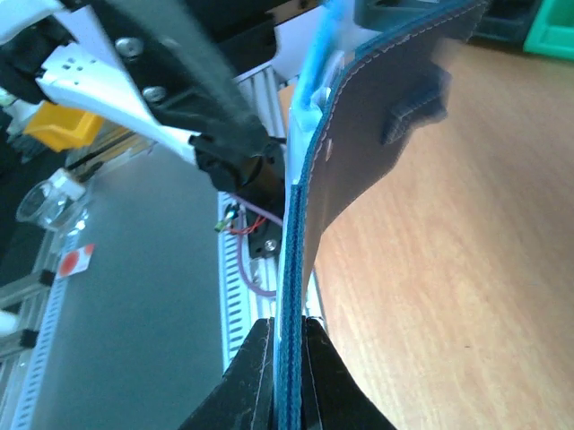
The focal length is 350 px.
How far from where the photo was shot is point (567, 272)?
306 millimetres

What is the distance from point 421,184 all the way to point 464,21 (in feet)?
1.045

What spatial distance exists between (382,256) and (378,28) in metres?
0.274

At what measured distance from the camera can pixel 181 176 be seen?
64.5cm

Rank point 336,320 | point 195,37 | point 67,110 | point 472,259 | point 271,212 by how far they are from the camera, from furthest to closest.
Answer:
point 67,110, point 271,212, point 336,320, point 472,259, point 195,37

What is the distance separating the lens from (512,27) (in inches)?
16.29

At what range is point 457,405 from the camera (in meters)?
0.295

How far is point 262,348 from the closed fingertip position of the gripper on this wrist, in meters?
0.024

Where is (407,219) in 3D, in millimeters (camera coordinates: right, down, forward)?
(140, 9, 401)

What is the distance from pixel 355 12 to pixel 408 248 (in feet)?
0.898

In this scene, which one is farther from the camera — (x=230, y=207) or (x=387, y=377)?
(x=230, y=207)

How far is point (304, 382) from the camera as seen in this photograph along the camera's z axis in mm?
65

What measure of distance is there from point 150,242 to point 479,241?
0.484 meters

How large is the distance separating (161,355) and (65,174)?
496 mm

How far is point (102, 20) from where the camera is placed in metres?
0.121

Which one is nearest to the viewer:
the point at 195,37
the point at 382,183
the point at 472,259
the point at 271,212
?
the point at 195,37

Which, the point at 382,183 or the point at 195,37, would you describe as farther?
the point at 382,183

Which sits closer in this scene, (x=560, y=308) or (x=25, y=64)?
(x=560, y=308)

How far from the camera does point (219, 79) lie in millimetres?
102

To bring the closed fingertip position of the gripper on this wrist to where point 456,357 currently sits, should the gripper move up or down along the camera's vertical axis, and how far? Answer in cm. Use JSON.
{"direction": "down", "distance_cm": 9.6}

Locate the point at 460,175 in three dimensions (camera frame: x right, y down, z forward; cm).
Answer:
(20.0, -4.2, 39.8)

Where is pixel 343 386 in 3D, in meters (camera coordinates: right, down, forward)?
(0.010, 0.029, 0.059)

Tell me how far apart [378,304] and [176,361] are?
26.4 cm

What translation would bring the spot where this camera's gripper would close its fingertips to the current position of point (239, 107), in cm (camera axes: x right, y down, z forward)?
(-1.4, -6.4, 0.7)

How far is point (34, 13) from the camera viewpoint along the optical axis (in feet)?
0.931

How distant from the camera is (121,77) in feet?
1.294

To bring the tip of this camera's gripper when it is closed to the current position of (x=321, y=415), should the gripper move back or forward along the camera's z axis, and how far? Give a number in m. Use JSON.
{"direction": "back", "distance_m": 0.042}
